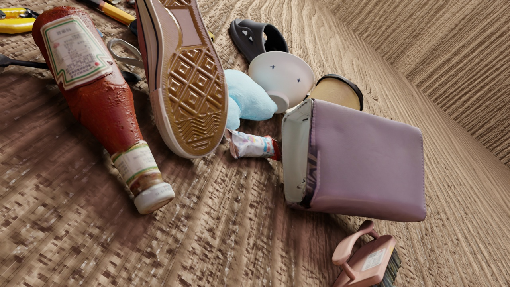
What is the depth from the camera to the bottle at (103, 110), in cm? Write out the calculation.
Opposite edges: (49, 9), (161, 207)
Real size across the line of sight ≈ 21.1 cm
Size in the image = √((161 − 49)² + (207 − 9)²) = 227 px
Focal length ≈ 370 px
Distance = focal length × real size ÷ size in the image = 370 × 21.1 ÷ 227 = 34.4 cm
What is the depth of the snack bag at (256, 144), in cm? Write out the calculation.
Opposite edges: (228, 143), (280, 151)
Real size across the line of sight ≈ 7.2 cm
Size in the image = √((280 − 228)² + (151 − 143)²) = 53 px
Distance = focal length × real size ÷ size in the image = 370 × 7.2 ÷ 53 = 50.3 cm
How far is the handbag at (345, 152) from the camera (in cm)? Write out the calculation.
Opposite edges: (282, 161), (423, 161)
Real size across the line of sight ≈ 20.1 cm
Size in the image = 423 − 282 = 141 px
Distance = focal length × real size ÷ size in the image = 370 × 20.1 ÷ 141 = 52.7 cm
